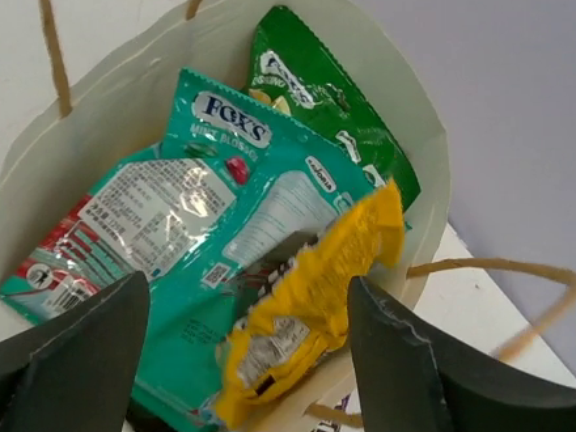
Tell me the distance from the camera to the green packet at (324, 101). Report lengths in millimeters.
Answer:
285 millimetres.
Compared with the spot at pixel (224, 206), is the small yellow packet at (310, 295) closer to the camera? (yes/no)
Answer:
Yes.
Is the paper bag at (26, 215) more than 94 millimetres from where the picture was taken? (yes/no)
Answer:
Yes.
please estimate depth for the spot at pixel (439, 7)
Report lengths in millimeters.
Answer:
435 millimetres.
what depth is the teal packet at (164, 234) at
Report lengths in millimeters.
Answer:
241 millimetres.
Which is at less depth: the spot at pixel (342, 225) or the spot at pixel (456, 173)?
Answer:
The spot at pixel (342, 225).
